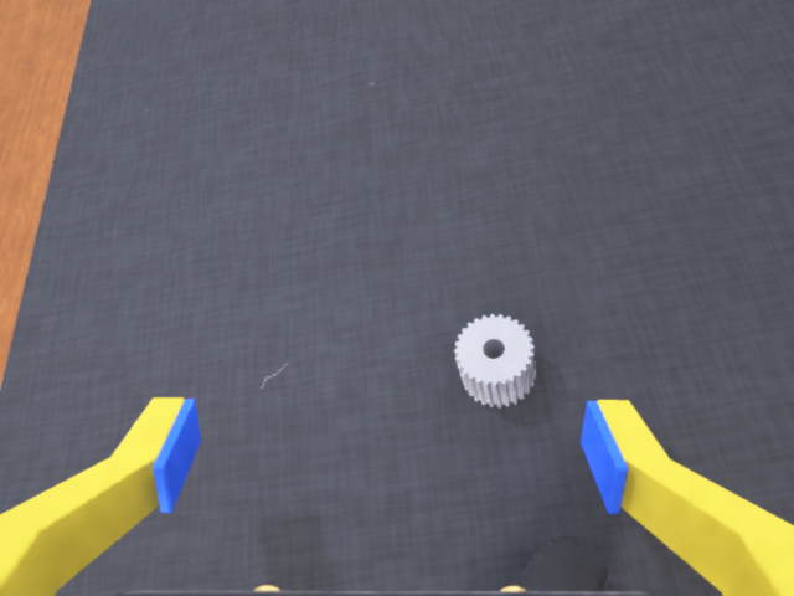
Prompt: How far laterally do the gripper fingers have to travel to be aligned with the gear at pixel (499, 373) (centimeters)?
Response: About 2.7 centimeters right, I think.

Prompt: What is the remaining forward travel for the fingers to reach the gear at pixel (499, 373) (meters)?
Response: I'd say 0.012 meters.

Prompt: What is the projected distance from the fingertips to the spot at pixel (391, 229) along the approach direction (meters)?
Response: Approx. 0.075 meters.

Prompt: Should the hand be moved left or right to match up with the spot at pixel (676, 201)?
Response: Looks like right.

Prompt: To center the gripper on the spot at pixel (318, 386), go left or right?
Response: Pretty sure it's left.

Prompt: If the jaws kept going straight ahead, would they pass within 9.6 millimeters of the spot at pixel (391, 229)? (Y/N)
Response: N.

